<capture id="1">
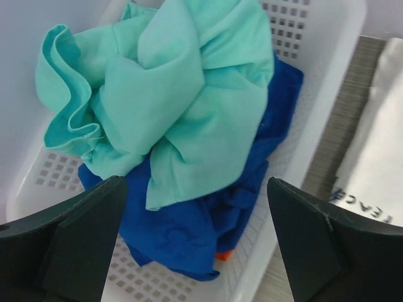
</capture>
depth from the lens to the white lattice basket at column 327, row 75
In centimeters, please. 20.2 cm.
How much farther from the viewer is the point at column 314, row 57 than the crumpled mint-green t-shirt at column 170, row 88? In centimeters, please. 8.0 cm.
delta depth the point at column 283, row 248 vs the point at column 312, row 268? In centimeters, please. 3.1 cm.
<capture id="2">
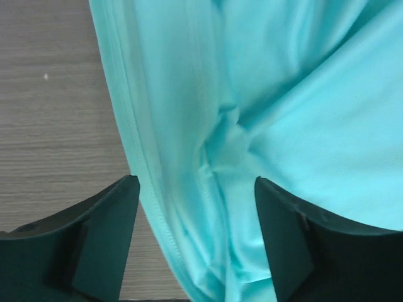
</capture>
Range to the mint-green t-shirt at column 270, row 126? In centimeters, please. 18.4 cm.
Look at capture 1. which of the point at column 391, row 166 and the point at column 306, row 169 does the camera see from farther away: The point at column 391, row 166.
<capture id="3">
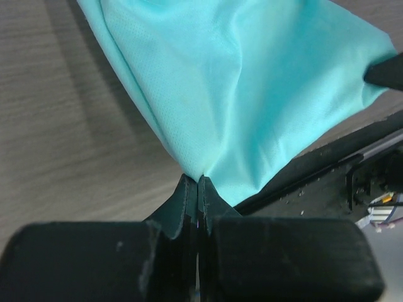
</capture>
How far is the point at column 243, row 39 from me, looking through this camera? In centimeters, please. 20.7 cm.
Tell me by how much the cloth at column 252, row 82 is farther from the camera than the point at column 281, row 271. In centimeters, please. 17.6 cm.
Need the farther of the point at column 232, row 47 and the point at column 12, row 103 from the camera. The point at column 232, row 47.
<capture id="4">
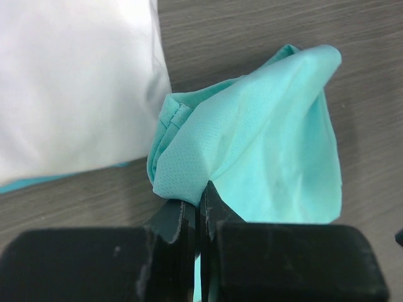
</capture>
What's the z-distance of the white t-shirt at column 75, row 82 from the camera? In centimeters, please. 16.6 cm.
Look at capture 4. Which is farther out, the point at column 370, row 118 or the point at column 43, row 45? The point at column 370, row 118.
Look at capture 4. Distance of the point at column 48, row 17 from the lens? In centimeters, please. 15.9 cm.
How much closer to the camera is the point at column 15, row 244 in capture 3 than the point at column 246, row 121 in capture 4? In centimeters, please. 13.3 cm.
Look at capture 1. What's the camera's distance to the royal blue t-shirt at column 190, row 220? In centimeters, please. 20.9 cm.
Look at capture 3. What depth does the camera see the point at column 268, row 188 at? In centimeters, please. 29.2 cm.
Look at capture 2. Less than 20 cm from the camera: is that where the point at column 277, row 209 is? Yes.
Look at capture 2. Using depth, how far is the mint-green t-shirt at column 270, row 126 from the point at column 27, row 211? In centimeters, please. 22.1 cm.
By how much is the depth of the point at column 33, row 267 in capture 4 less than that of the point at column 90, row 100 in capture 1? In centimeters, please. 20.8 cm.
